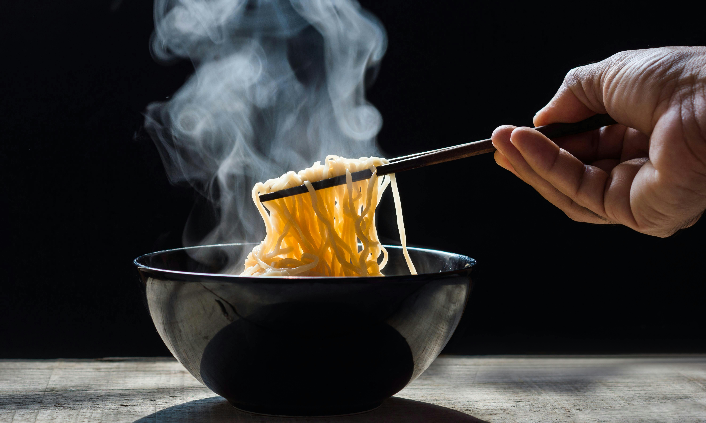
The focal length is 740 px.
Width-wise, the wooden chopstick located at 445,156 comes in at 0.7 cm.
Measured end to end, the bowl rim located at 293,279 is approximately 16.4 cm.
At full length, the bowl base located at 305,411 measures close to 7.5 cm.
